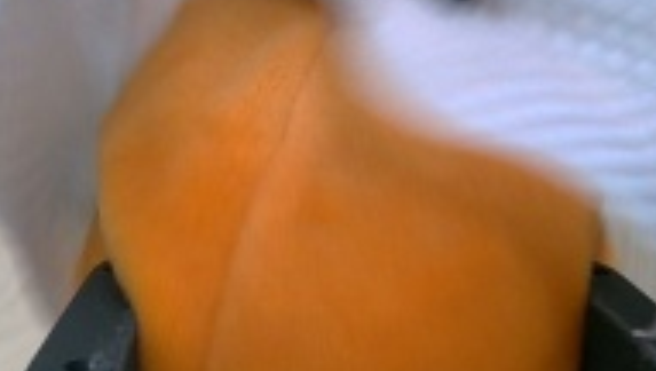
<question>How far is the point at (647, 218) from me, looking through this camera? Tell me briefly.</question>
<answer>Looks like 9.4 centimetres.</answer>
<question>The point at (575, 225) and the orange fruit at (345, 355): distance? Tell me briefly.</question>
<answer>3.1 centimetres or so.</answer>
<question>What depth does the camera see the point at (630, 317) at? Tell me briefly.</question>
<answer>Depth: 8.3 centimetres.</answer>
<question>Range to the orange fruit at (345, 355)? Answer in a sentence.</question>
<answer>I'd estimate 7.8 centimetres.</answer>
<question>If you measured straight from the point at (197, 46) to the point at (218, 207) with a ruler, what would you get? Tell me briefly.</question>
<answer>Roughly 2.1 centimetres in a straight line.</answer>
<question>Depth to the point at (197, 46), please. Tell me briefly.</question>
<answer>Close to 8.9 centimetres.</answer>
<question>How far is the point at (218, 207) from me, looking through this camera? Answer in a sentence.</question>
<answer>That's 8.1 centimetres.</answer>
